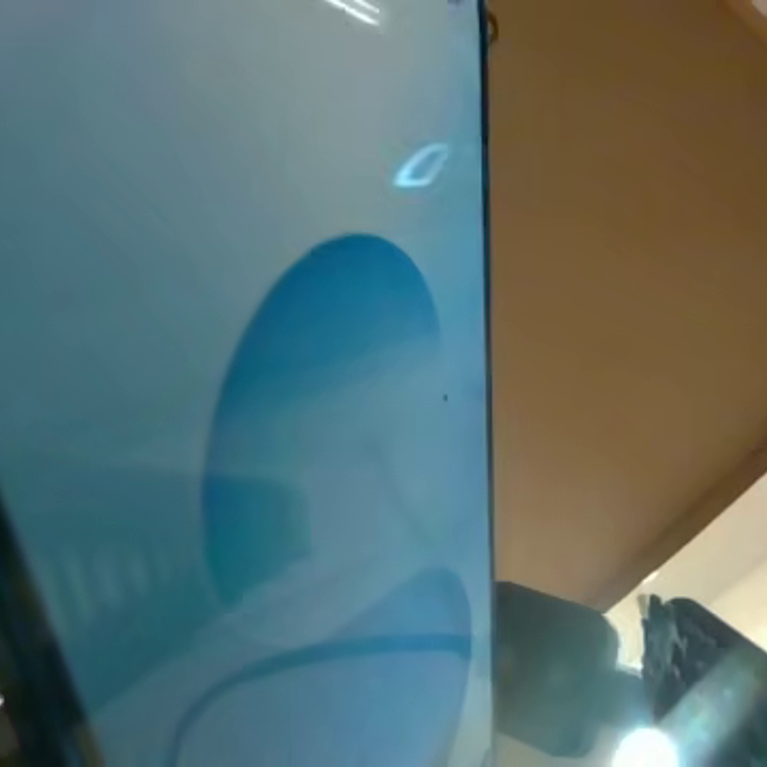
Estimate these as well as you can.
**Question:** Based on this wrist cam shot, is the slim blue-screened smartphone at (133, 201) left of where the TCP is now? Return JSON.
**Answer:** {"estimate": true}

